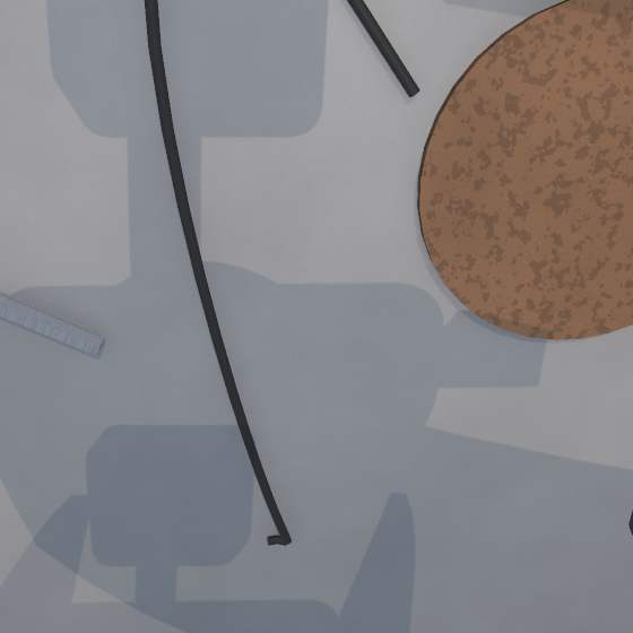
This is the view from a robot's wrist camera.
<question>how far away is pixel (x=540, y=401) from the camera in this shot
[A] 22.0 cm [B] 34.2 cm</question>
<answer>A</answer>
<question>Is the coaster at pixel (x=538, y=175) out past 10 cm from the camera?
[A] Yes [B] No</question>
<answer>A</answer>
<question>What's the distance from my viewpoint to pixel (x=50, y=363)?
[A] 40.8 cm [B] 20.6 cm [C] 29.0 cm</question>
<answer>B</answer>
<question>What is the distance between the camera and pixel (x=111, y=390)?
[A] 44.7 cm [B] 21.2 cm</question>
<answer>B</answer>
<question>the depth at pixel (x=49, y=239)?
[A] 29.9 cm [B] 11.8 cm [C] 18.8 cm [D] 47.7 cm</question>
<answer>C</answer>
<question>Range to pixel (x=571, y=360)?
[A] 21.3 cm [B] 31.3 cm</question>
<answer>A</answer>
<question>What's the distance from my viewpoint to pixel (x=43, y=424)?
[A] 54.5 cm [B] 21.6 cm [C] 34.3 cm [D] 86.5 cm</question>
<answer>B</answer>
